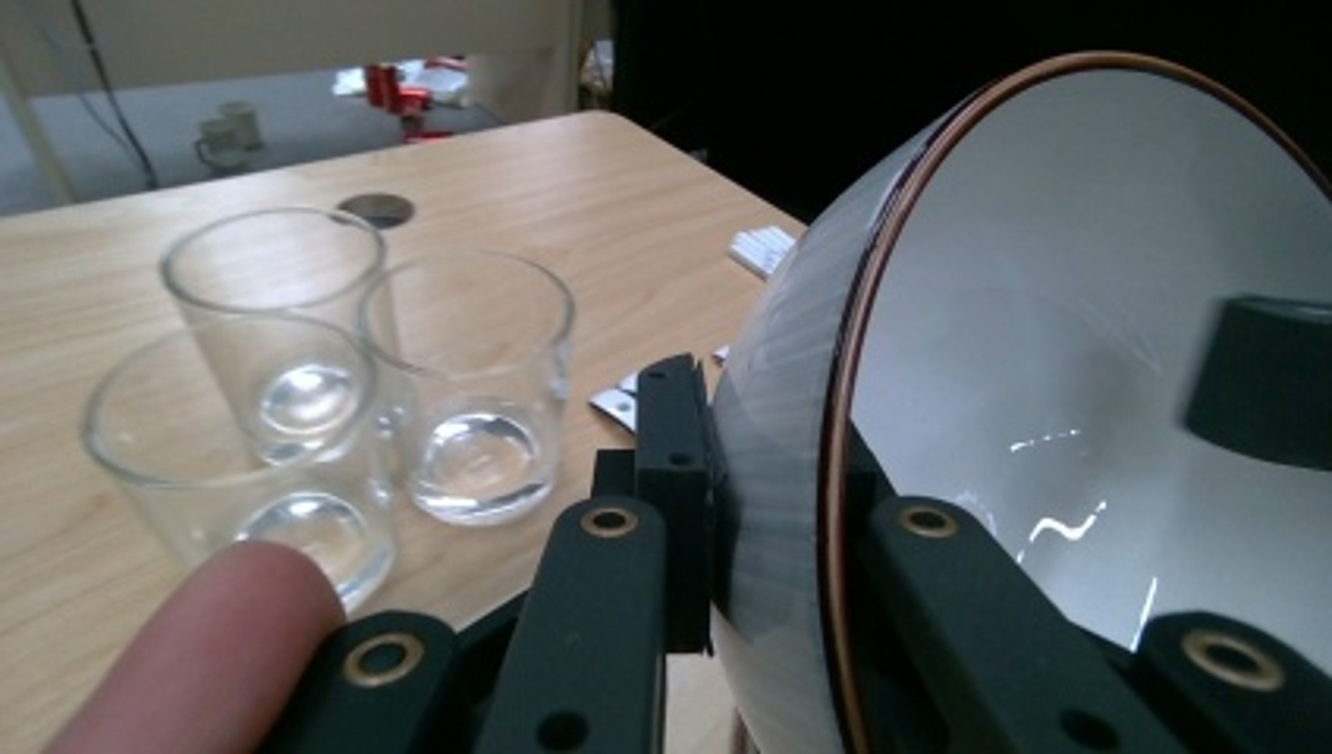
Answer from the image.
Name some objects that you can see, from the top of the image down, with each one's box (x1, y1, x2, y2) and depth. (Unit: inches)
1. clear drinking glass: [358, 248, 575, 525], 11.4 in
2. clear drinking glass: [82, 314, 396, 609], 9.3 in

